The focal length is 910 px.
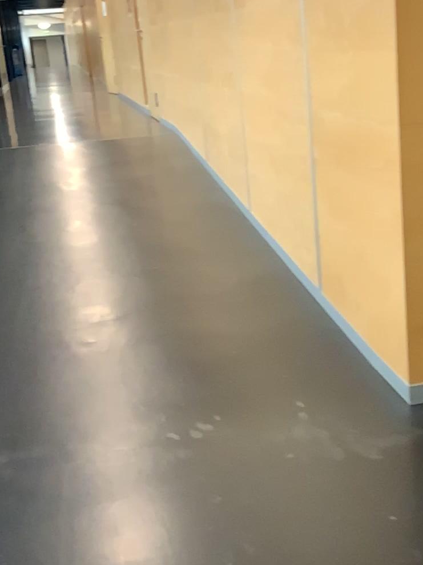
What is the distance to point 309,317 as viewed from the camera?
4.36m

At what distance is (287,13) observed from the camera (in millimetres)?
4407

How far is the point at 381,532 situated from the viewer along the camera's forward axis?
257 cm

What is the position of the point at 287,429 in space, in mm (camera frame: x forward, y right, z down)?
(3302, 278, 534)

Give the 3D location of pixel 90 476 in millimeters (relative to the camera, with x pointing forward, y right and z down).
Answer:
(3085, -402, 648)

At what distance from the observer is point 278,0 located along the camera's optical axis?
14.9 ft

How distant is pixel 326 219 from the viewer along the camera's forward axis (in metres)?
4.18

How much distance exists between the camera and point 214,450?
3186 millimetres

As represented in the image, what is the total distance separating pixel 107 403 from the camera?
3642mm

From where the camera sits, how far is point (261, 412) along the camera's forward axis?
3.46 m

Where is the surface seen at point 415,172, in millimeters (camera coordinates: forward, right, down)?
(3145, 719, -387)

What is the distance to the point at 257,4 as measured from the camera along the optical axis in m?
4.96
